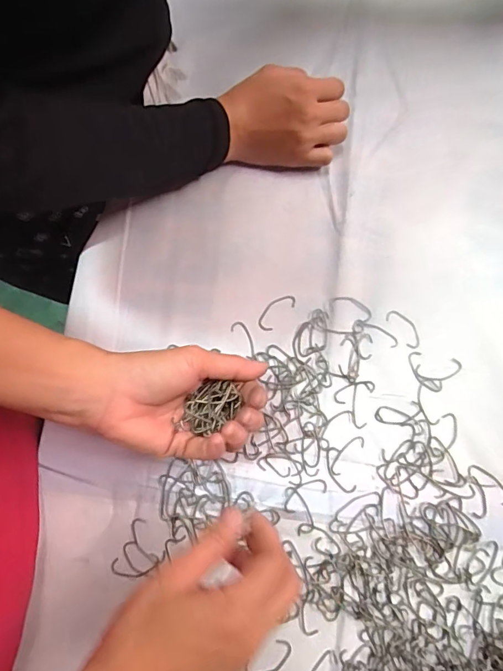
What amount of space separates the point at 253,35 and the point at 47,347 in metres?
0.39

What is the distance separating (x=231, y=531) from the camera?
0.26 meters

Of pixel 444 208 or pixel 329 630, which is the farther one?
pixel 444 208

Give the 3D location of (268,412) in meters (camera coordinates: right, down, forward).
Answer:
(0.014, 0.065, 0.364)

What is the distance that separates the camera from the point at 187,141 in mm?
358

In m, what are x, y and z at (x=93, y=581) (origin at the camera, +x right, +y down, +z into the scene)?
(-0.123, 0.191, 0.339)

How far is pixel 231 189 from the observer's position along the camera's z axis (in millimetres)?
413

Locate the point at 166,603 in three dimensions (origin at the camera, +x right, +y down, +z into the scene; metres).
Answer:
(-0.044, 0.140, 0.227)

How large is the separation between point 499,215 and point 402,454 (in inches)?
9.37

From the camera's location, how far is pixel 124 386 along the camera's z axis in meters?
0.28

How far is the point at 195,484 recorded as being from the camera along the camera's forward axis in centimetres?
35.3

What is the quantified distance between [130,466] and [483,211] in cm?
38.7

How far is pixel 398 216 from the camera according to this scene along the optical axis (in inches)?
15.76

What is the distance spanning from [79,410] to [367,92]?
15.50 inches

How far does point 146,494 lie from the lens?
35.2 centimetres

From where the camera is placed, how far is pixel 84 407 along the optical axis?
0.27 metres

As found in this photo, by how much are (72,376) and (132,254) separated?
0.16 meters

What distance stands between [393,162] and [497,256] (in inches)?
5.06

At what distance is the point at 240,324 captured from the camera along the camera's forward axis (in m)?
0.38

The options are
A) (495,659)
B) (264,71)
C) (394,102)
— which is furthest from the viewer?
(394,102)

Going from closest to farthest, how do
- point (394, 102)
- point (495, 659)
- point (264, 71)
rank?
point (495, 659) < point (264, 71) < point (394, 102)

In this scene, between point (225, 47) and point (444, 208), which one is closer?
point (444, 208)
